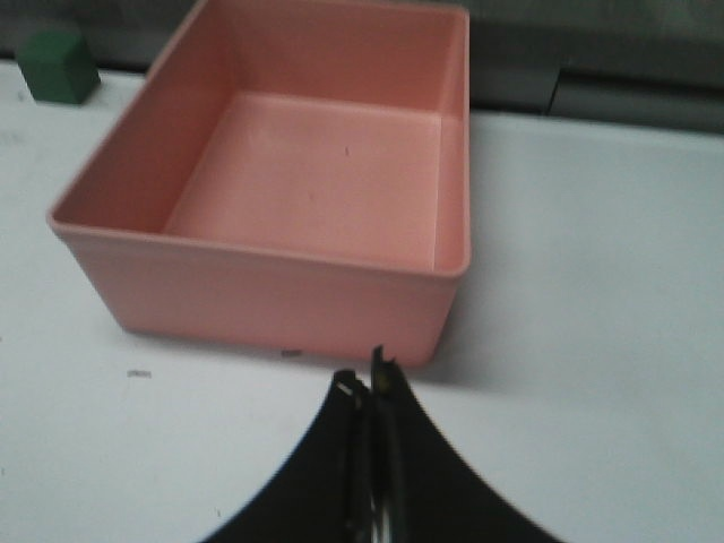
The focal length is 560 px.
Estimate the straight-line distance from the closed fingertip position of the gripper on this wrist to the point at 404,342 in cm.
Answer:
23.5

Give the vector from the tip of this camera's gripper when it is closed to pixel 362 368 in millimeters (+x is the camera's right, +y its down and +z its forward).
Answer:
(0, 41, 255)

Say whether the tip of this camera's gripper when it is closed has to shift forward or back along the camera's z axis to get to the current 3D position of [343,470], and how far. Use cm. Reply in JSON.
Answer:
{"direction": "back", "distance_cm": 4.0}

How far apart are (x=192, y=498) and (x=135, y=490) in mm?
33

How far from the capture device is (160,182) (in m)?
0.441

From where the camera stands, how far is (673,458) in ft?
1.109

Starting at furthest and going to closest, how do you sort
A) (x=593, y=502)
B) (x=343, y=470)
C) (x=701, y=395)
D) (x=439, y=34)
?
(x=439, y=34)
(x=701, y=395)
(x=593, y=502)
(x=343, y=470)

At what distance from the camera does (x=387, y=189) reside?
49.9 cm

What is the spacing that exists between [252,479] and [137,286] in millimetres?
134

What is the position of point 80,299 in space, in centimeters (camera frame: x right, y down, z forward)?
(-20.0, 2.9, 40.5)

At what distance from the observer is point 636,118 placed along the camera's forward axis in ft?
1.908

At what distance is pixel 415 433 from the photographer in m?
0.086

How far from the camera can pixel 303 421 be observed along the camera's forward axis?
1.132 ft

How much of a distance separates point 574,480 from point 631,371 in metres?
0.096

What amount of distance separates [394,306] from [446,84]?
308 mm

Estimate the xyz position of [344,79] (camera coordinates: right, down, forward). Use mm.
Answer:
(-14, -180, 562)

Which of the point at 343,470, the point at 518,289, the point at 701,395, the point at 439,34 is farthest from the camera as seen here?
the point at 439,34

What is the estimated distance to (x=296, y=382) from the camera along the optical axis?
0.363 metres

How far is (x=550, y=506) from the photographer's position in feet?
1.034

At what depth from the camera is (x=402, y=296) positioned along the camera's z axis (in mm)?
313

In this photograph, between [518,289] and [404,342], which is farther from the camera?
[518,289]

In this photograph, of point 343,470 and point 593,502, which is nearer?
point 343,470

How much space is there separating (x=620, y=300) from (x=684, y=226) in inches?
4.65

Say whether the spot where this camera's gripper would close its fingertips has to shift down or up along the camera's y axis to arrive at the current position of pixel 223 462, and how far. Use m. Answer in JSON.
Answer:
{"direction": "down", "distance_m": 0.087}

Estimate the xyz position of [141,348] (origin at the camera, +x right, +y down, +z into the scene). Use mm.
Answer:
(-146, 61, 378)

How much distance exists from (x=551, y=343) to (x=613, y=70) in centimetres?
30.1

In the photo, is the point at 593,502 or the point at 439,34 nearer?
the point at 593,502
